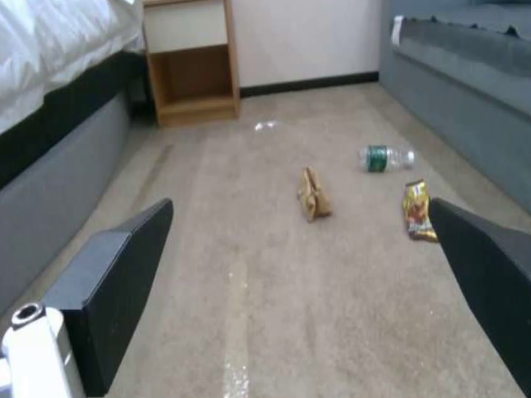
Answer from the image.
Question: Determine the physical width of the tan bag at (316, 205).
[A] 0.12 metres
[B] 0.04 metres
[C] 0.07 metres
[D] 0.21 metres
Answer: [C]

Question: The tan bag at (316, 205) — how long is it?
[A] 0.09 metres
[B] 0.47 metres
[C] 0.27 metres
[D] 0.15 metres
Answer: [D]

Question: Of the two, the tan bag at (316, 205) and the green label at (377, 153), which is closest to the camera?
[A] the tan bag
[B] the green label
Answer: [A]

